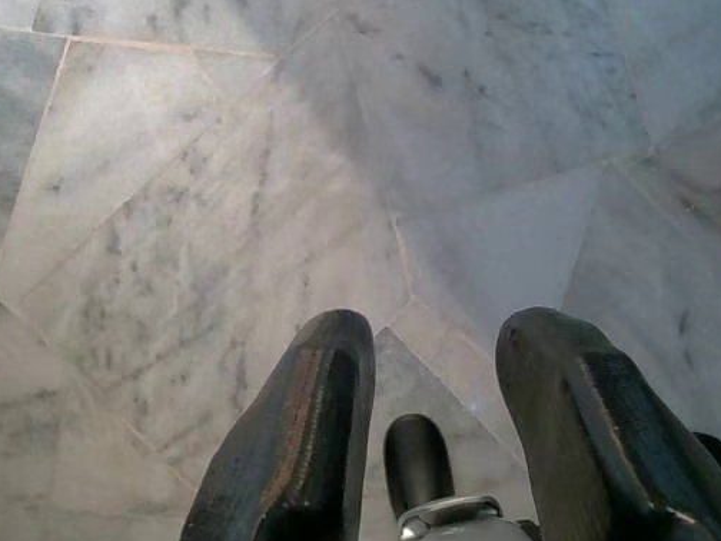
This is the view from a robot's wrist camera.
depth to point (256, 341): 66.7cm.
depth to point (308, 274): 67.0cm.
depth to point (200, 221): 68.8cm.
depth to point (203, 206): 68.9cm.
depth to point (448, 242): 66.0cm.
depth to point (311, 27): 70.2cm.
